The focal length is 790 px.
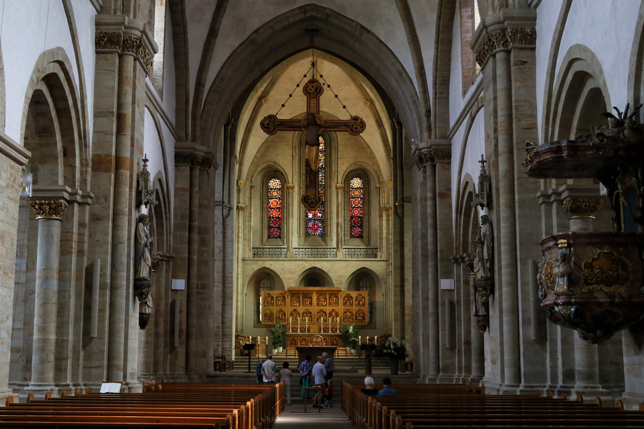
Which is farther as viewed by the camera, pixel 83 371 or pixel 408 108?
pixel 408 108

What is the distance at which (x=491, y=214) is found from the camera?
13.8 metres

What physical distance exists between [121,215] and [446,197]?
10.4 meters

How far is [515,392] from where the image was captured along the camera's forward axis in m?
12.5

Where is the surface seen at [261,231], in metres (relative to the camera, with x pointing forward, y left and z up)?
(38.45, 2.94, -0.81)

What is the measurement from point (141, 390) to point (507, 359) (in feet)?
20.5

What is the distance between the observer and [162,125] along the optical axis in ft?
63.6

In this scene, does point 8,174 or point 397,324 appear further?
point 397,324

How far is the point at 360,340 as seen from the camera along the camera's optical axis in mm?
34389

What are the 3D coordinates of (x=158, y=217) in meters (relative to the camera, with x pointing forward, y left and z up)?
(19.68, 4.06, -0.08)

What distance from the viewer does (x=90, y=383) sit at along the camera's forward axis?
507 inches

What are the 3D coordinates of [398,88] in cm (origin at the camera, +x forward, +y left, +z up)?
(2314, -223, 368)

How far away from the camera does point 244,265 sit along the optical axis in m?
37.3

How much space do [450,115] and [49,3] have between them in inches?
486

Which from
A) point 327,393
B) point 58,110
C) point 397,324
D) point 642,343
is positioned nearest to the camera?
point 642,343

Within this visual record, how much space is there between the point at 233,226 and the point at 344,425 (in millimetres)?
21126

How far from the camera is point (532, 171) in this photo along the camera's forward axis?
976 centimetres

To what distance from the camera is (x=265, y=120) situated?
22.9 metres

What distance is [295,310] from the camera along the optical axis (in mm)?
35065

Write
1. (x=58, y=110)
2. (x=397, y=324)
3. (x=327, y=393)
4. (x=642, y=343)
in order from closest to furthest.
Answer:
(x=642, y=343), (x=58, y=110), (x=327, y=393), (x=397, y=324)

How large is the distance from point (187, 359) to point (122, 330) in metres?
8.24

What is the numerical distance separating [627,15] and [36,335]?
31.1ft
